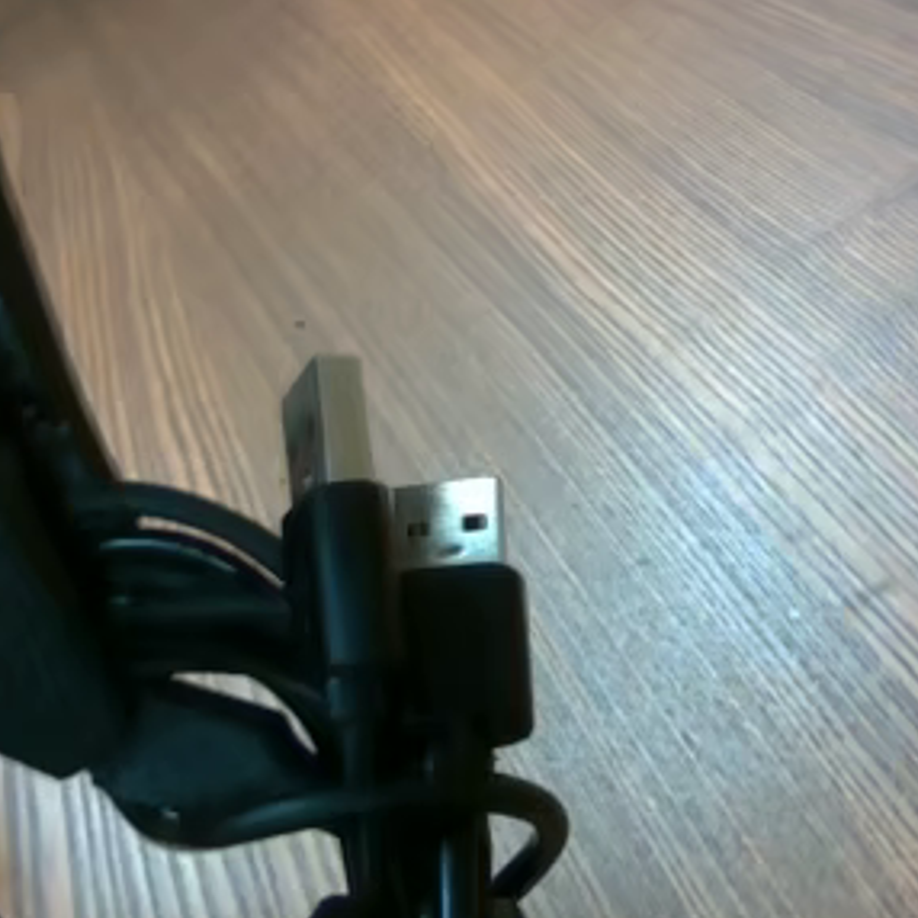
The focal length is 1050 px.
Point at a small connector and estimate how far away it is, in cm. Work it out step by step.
Pixel: (444, 515)
Opposite edges: (394, 527), (503, 519)
Apparent span = √((503 − 394)² + (527 − 519)²) = 109 px
True span ≈ 1.1 cm
Distance from the camera = focal length × true span / apparent span = 1050 × 1.1 / 109 = 10.6 cm
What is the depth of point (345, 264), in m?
0.395
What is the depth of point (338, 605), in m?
0.101
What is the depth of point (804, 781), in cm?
22.3
